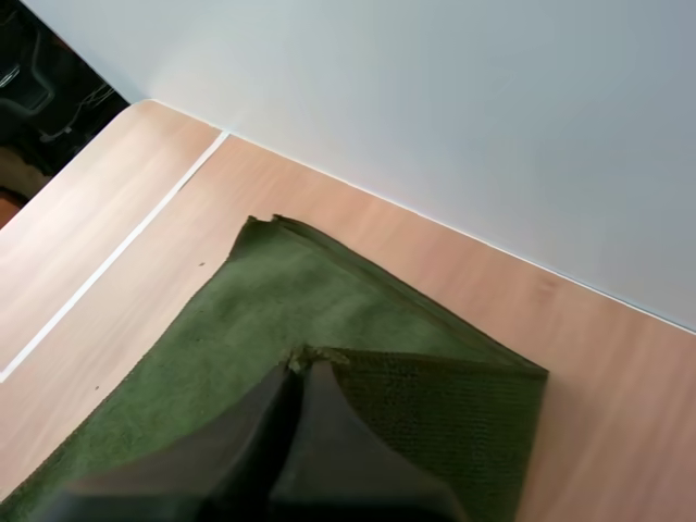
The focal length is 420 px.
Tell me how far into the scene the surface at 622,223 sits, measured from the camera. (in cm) 16.4 cm
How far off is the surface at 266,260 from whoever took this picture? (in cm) 31.3 cm
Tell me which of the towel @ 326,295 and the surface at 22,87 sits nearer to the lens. The towel @ 326,295
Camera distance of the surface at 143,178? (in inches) 17.6 in
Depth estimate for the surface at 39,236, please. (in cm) 47.3 cm
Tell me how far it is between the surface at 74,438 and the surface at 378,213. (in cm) 27.2 cm
